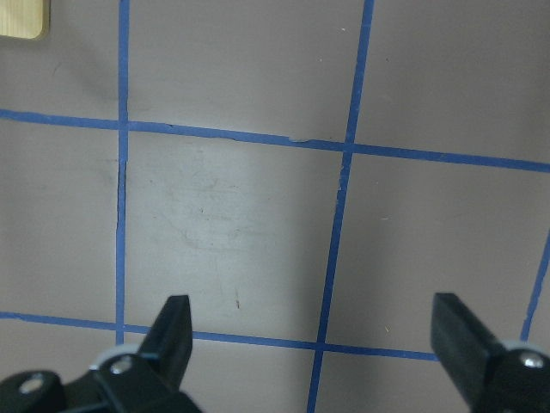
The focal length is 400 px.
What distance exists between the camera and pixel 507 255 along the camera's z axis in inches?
17.88

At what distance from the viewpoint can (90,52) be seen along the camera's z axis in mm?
408

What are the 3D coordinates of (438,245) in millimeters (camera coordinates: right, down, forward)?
(176, 45, 453)

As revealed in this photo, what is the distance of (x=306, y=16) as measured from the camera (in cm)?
39.9

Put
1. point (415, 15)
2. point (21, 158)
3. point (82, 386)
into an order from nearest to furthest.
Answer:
point (82, 386), point (415, 15), point (21, 158)

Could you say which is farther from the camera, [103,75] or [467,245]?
[467,245]

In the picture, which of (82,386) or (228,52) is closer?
(82,386)

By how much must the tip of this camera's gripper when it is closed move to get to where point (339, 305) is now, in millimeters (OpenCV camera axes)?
(55, 79, 311)

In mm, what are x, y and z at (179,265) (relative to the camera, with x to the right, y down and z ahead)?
(-118, 69, 460)

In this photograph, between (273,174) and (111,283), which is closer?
(273,174)

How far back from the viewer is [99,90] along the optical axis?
0.42m

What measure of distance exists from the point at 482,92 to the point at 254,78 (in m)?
0.24

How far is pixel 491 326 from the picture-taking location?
47.5 centimetres

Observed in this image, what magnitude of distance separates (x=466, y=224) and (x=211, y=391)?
36.3 cm

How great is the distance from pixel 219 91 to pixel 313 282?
23.5 centimetres

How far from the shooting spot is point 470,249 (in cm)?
45.3

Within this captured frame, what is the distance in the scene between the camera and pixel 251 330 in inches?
18.82

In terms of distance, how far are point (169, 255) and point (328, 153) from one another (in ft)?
0.70

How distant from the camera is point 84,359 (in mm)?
488

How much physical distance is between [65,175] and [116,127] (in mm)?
79

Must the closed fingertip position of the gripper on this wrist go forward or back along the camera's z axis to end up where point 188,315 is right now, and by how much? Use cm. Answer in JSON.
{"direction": "back", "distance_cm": 1.8}

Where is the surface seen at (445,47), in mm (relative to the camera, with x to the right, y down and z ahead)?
(165, -159, 405)

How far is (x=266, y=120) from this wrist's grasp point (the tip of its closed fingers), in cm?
29.4

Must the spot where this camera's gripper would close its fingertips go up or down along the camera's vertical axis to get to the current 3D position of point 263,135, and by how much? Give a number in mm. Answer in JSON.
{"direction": "up", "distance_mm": 112}

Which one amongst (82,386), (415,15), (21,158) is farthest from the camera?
(21,158)

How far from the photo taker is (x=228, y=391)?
0.50m

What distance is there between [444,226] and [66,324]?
45.5cm
